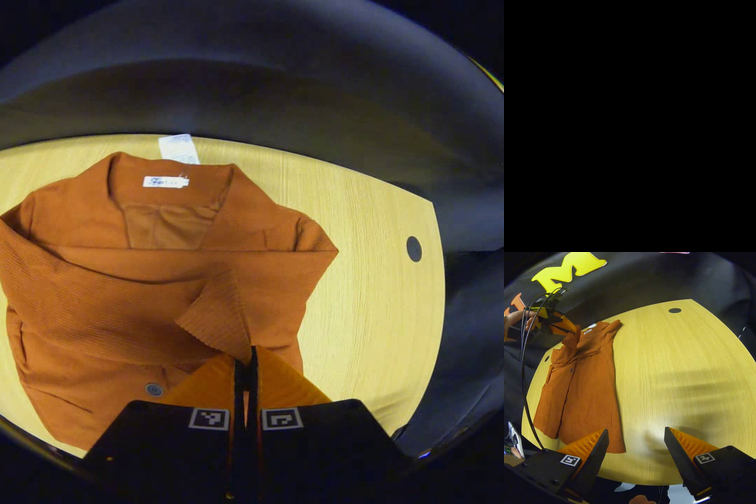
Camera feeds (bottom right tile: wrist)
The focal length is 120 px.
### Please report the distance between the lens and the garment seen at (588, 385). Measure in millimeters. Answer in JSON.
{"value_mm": 346}

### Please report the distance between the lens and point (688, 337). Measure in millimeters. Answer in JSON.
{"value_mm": 304}

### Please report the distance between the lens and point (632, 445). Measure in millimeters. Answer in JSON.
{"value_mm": 211}

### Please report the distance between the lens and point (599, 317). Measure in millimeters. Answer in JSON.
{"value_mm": 577}

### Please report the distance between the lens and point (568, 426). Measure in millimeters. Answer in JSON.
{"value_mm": 287}

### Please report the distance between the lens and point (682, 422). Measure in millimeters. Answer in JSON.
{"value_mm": 197}

